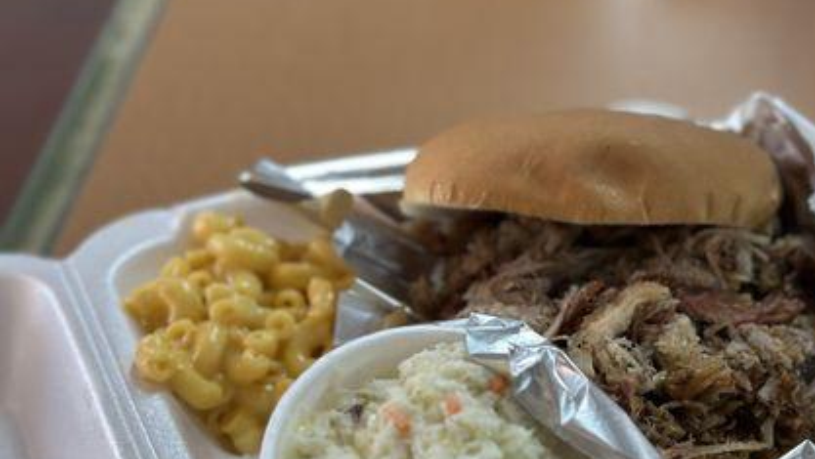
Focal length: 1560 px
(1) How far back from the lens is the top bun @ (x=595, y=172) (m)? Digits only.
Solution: 0.395
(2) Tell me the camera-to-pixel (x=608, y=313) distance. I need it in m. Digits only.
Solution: 0.387
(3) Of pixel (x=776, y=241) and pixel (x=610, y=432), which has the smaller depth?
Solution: pixel (x=610, y=432)
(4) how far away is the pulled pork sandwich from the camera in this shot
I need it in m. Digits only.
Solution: 0.401
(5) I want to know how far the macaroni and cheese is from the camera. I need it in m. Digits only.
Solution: 0.411
